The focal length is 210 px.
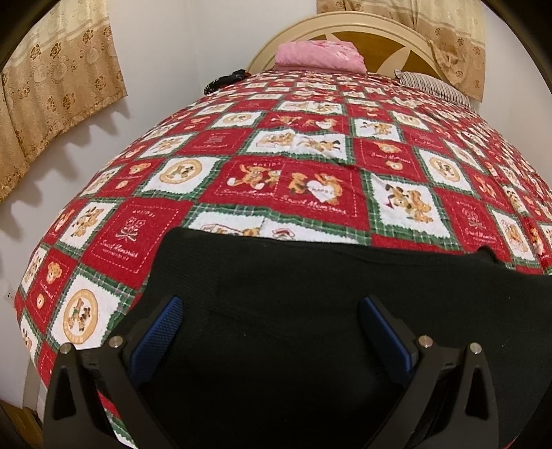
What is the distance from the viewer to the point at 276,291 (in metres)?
0.109

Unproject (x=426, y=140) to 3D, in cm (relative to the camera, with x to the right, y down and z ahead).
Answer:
(25.7, -15.5, 25.0)

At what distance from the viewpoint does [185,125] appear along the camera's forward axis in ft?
1.176

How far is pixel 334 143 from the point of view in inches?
9.54

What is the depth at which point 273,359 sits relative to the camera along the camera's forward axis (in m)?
0.089

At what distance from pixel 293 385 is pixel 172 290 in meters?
0.081

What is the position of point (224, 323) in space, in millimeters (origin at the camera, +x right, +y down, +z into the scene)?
(-23, 45, 101)

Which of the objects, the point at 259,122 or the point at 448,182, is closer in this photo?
the point at 448,182

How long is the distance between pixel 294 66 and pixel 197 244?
4.189 ft

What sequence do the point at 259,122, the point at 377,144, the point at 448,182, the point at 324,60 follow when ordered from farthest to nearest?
1. the point at 324,60
2. the point at 259,122
3. the point at 377,144
4. the point at 448,182

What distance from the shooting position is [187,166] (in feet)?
0.753

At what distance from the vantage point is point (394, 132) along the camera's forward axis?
264 millimetres

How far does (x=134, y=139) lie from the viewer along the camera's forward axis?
1022mm

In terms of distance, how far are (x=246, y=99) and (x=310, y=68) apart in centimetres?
81.8

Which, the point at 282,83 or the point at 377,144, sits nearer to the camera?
the point at 377,144

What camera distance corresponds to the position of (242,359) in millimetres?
89

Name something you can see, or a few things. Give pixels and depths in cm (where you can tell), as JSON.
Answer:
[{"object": "pink folded blanket", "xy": [321, 55]}, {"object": "cream headboard", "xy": [390, 38]}, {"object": "striped pillow", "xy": [434, 86]}, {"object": "black pants", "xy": [328, 294], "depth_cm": 10.7}]

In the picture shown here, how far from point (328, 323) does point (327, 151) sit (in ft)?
0.647
